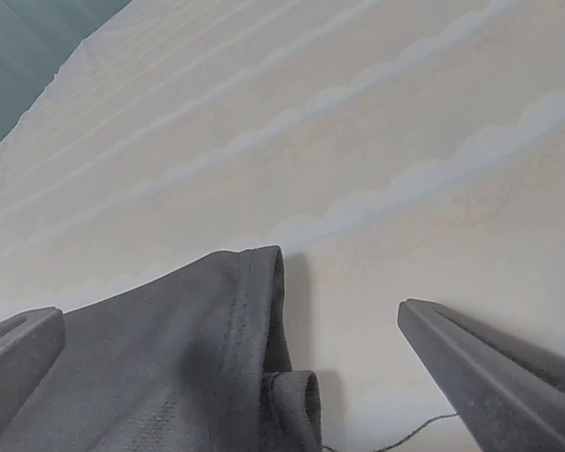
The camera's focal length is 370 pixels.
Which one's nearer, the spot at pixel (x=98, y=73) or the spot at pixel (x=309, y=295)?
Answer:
the spot at pixel (x=309, y=295)
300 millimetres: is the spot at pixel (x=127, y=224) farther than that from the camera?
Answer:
no
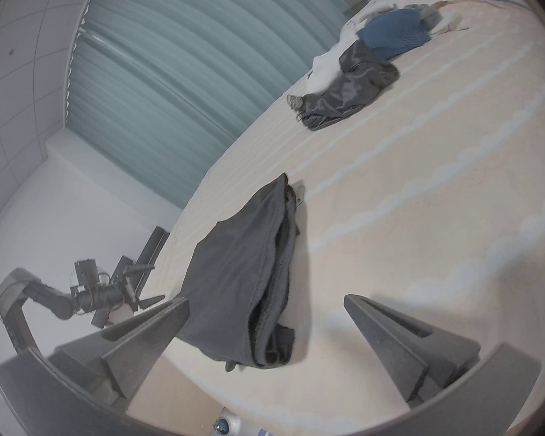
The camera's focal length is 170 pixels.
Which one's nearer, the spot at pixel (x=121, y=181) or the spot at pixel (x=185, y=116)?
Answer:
the spot at pixel (x=185, y=116)
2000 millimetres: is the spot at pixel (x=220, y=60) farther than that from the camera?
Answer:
no
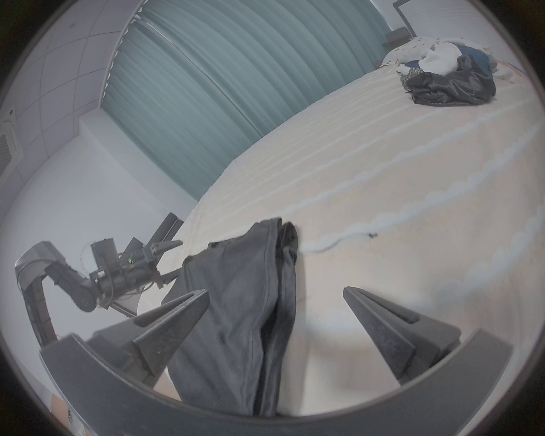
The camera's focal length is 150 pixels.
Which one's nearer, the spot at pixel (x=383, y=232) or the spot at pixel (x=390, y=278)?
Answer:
the spot at pixel (x=390, y=278)
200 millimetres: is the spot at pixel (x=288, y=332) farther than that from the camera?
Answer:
no
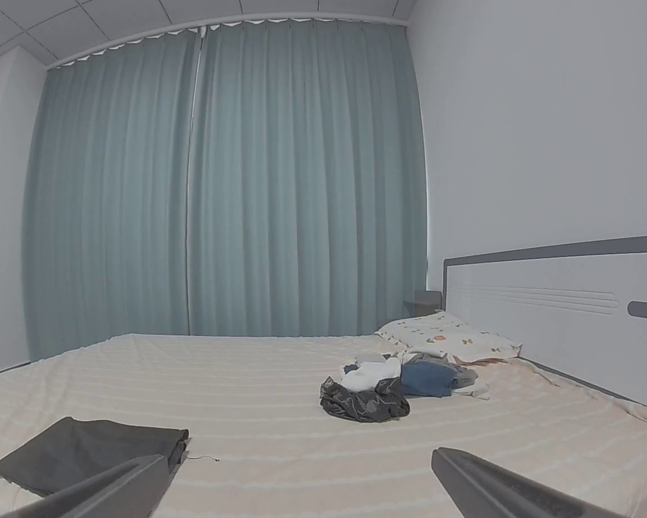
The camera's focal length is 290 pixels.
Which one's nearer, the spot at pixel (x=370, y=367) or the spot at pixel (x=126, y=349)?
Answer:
the spot at pixel (x=370, y=367)
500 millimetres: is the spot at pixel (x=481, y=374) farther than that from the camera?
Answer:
yes
